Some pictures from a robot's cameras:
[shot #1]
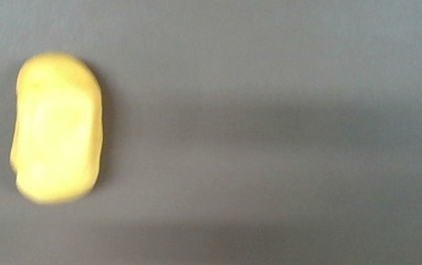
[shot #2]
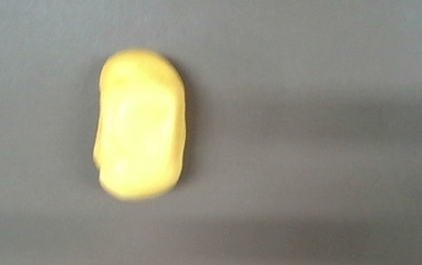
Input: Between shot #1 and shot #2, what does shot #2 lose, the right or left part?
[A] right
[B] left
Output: [A] right
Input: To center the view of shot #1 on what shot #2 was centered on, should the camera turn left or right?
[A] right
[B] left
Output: [B] left
